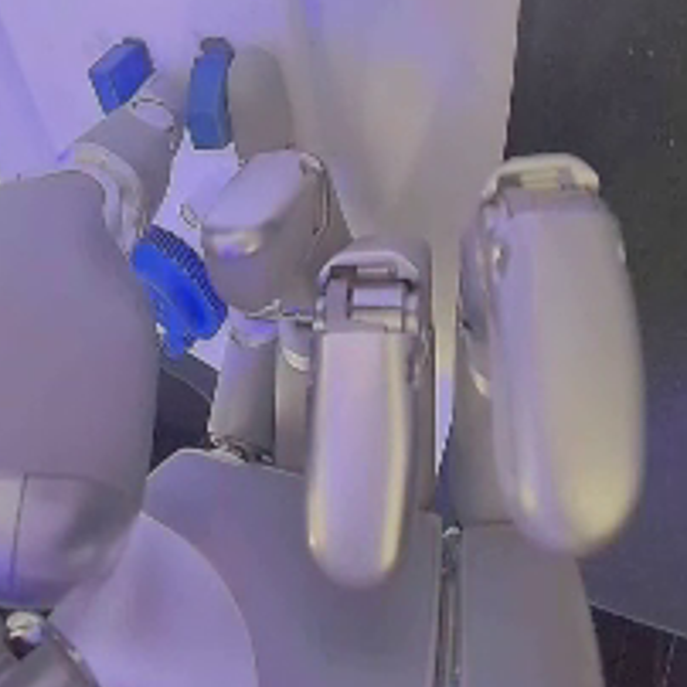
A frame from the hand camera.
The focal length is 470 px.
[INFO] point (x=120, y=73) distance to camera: 11.8 centimeters.
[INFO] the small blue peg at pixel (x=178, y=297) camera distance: 21.3 centimeters.
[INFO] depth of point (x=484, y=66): 9.5 centimeters.
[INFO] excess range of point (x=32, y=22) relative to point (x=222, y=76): 3.4 centimeters.
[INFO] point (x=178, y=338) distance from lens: 23.3 centimeters.
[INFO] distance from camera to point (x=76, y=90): 15.9 centimeters.
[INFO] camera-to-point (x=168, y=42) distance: 11.9 centimeters.
